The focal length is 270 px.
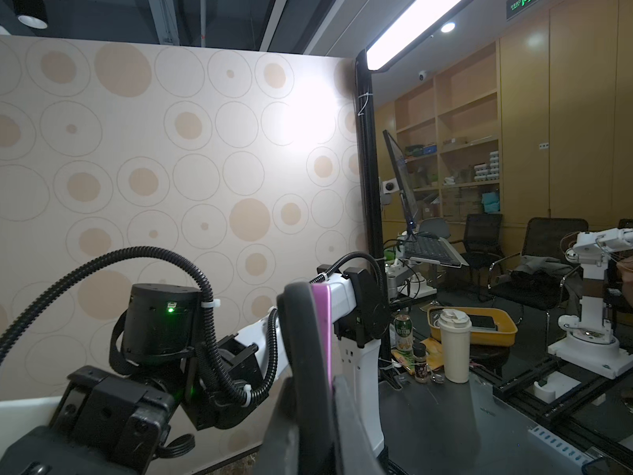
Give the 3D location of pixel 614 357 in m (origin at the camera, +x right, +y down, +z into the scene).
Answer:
(0.842, 0.317, 0.764)

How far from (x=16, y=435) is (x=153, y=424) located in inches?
3.24

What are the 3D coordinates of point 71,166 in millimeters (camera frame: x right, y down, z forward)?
(-514, -139, 548)

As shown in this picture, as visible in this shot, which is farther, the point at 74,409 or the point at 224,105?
the point at 224,105

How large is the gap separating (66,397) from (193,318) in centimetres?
9.6

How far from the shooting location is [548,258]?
2278 mm

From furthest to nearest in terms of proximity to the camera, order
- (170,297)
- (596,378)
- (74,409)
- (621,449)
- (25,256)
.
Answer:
(596,378) → (621,449) → (25,256) → (170,297) → (74,409)

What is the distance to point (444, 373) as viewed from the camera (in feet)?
2.802

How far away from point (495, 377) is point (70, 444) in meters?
1.004

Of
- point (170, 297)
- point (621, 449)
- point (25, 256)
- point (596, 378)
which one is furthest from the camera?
point (596, 378)

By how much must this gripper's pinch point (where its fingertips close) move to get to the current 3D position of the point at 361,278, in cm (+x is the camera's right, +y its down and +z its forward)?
(7.0, 0.6, 31.0)

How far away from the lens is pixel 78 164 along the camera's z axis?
0.552 metres

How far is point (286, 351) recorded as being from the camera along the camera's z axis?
0.279ft

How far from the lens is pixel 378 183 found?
79.5 cm

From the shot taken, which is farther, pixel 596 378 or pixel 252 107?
pixel 596 378

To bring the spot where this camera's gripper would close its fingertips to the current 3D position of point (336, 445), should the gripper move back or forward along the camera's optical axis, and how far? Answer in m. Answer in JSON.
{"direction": "back", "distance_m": 0.028}

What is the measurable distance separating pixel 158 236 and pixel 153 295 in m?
0.452

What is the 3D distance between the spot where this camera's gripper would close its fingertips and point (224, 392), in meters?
0.197

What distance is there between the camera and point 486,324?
1248 mm

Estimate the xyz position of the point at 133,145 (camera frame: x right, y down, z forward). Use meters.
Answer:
(-0.408, -0.192, 0.585)

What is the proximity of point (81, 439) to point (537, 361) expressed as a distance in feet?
3.716

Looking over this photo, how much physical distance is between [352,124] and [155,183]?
0.543m

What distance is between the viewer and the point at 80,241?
0.563m

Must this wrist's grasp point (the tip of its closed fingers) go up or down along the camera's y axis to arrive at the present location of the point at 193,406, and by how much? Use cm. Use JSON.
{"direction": "down", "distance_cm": 9.7}

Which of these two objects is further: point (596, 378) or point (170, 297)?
point (596, 378)

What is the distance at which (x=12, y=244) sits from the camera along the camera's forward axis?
52.2 centimetres

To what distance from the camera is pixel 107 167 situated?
1.872ft
